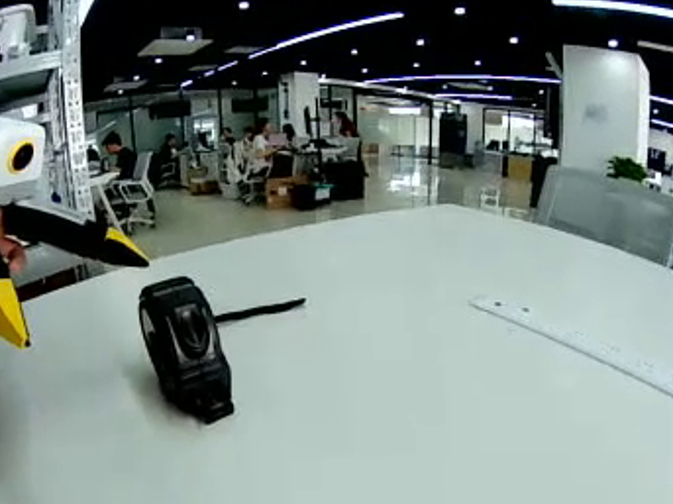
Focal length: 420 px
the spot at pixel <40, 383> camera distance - 29.8 cm
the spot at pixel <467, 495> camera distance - 20.1 cm
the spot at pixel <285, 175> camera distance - 538.9 cm
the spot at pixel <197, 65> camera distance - 590.2 cm
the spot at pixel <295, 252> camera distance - 65.8 cm
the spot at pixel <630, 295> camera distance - 53.3 cm
